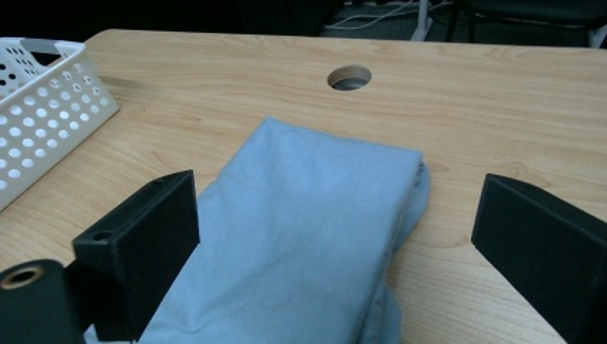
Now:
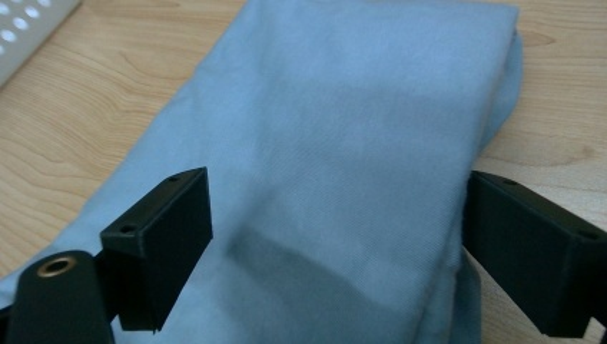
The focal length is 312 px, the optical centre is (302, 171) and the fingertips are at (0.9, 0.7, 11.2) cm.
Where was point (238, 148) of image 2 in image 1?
[254, 231]
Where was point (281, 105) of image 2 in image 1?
[283, 206]
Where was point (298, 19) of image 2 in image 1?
[293, 148]
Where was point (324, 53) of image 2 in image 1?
[310, 174]
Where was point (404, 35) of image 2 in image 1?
[356, 168]
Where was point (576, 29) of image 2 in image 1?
[460, 163]
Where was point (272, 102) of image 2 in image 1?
[277, 203]
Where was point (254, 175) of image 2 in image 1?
[265, 249]
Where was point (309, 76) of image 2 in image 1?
[301, 188]
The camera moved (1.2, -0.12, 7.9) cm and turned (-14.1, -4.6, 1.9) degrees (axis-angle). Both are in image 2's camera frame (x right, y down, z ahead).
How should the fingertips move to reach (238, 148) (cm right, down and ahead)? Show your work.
In image 1: (254, 231)
Lens distortion: small
Without the rotation = (254, 231) rotated by (14.1, 4.6, -1.9) degrees = (281, 154)
Shift in x = 281 - 238 = 43 px
Pixels from centre = 281 - 302 = -21 px
Depth = (focal length * move right - pixels from centre * move ahead) / shift = (312 * 1.2 - (-21) * 7.9) / 43 = (374.4 - (-165.9)) / 43 = 540.3 / 43 = 12.6 cm
Right of the camera = (x - centre x) * depth / focal length = (238 - 302) * 12.6 / 312 = -2.6 cm
Down from the camera = (y - centre y) * depth / focal length = (148 - 171) * 12.6 / 312 = -0.9 cm
From the fingertips = (right, down, depth) - fingertips = (-2.6, -0.9, 12.6) - (0.9, 0.7, 11.2) = (-3.5, -1.6, 1.4) cm
Between the fingers? no
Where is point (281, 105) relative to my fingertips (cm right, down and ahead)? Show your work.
In image 1: (283, 206)
Lens distortion: small
Without the rotation = (283, 206) rotated by (14.1, 4.6, -1.9) degrees = (308, 129)
Shift in x = 308 - 281 = 27 px
Pixels from centre = 308 - 302 = 6 px
Depth = (focal length * move right - pixels from centre * move ahead) / shift = (312 * 1.2 - 6 * 7.9) / 27 = (374.4 - 47.4) / 27 = 327 / 27 = 12.1 cm
Right of the camera = (x - centre x) * depth / focal length = (281 - 302) * 12.1 / 312 = -0.8 cm
Down from the camera = (y - centre y) * depth / focal length = (105 - 171) * 12.1 / 312 = -2.6 cm
From the fingertips = (right, down, depth) - fingertips = (-0.8, -2.6, 12.1) - (0.9, 0.7, 11.2) = (-1.7, -3.3, 0.9) cm
Between the fingers? no
